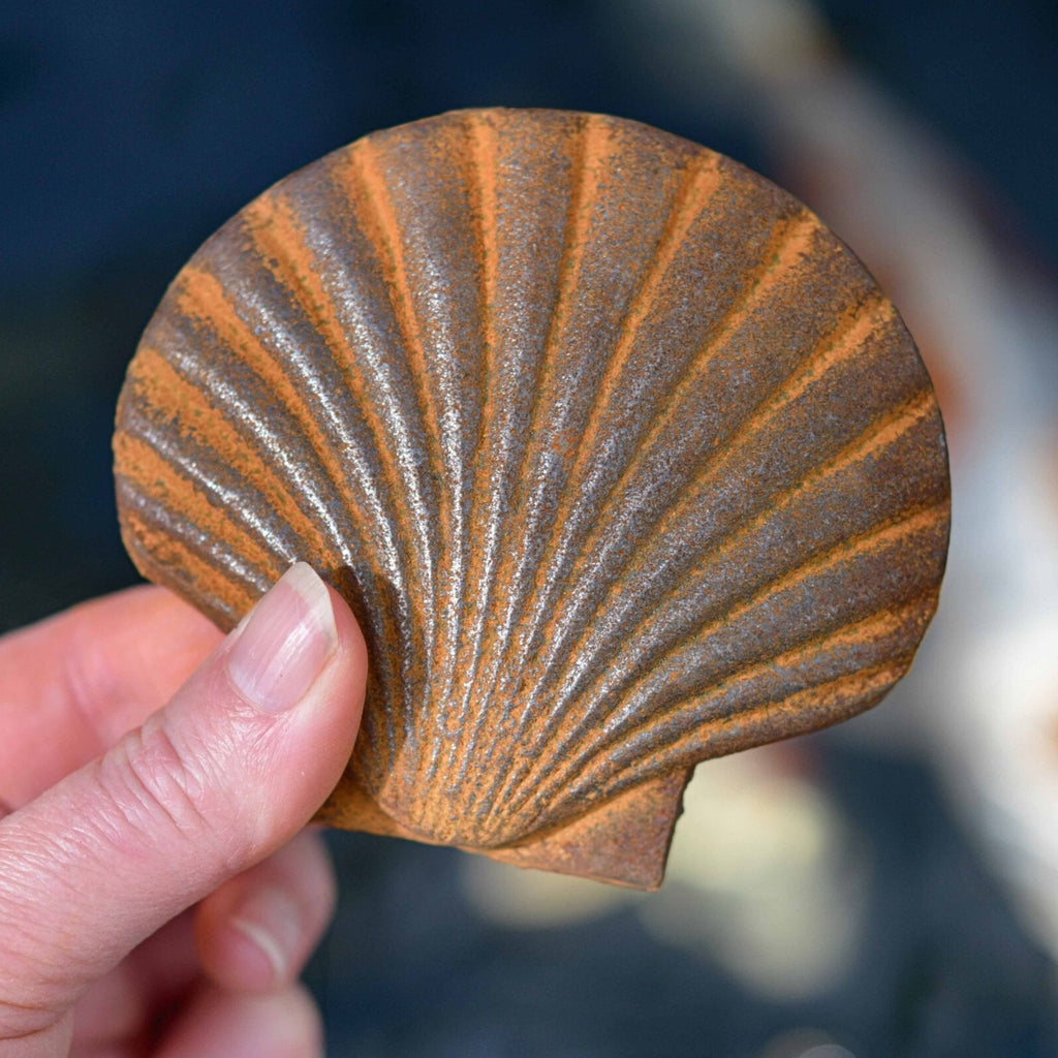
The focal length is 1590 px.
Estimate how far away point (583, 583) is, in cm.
17.3
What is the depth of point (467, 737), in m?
0.173
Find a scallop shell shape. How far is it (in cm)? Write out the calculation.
Location: (546, 466)
Edges: (165, 301), (921, 636)
Size in the image = √((921 − 165)² + (636 − 301)²) = 827 px
Physical size ≈ 9.2 cm
Depth = focal length × physical size ÷ size in the image = 1590 × 9.2 ÷ 827 = 17.7 cm
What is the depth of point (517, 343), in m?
0.175
